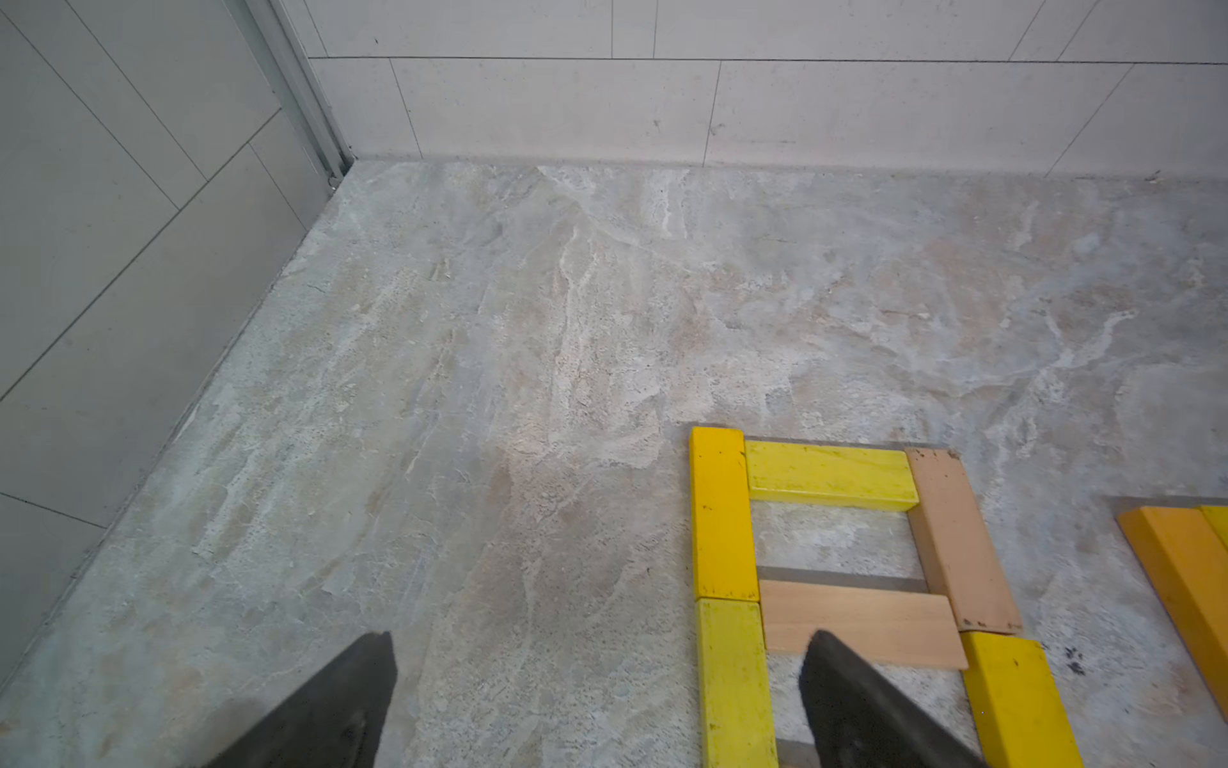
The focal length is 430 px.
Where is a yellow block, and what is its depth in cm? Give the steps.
Position in the image: (1025, 734)
Edges: (973, 714), (1056, 689)
Apparent size = sqrt((1056 - 973)^2 + (714 - 689)^2) = 87 px
Physical size ≈ 3.6 cm
Distance = focal length * physical size / apparent size = 430 * 3.6 / 87 = 17.8 cm
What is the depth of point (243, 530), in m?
0.24
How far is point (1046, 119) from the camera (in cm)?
38.1
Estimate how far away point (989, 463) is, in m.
0.25
